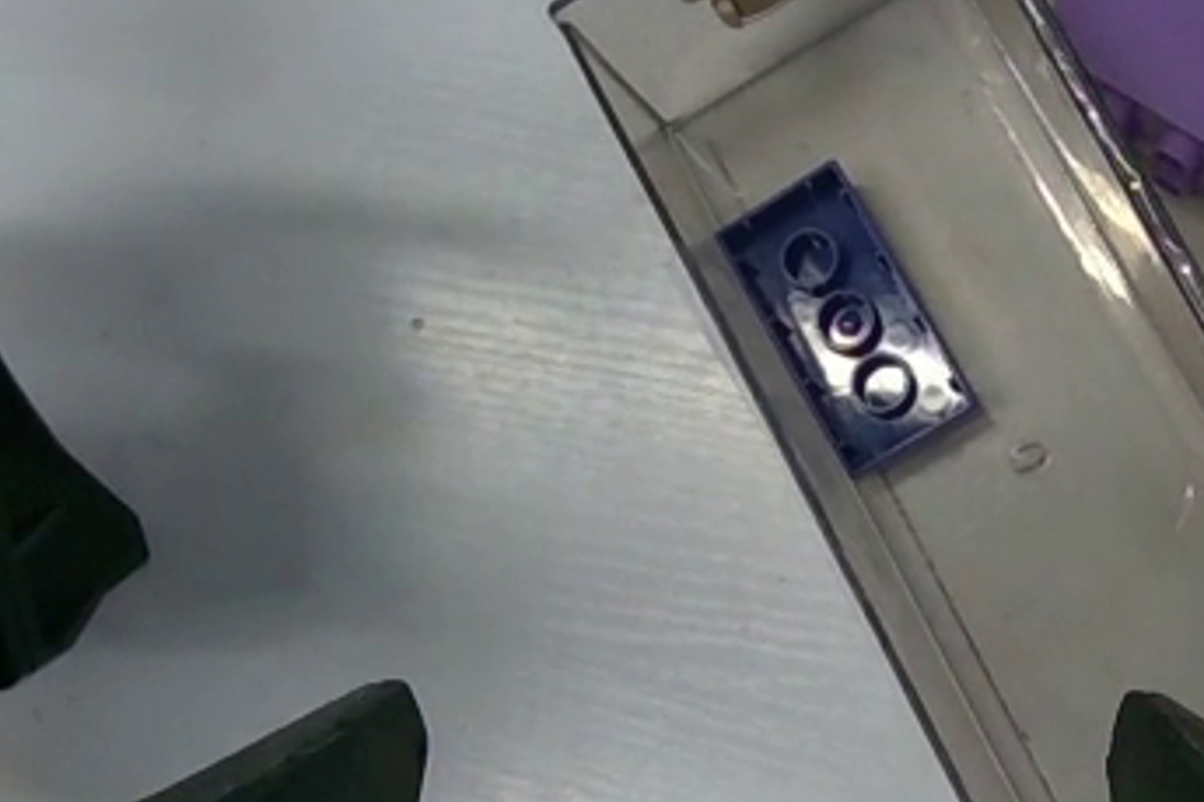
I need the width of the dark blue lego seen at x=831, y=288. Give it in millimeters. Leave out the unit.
29

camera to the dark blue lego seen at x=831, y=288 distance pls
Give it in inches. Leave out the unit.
11.8

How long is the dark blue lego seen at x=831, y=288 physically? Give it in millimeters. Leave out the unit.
63

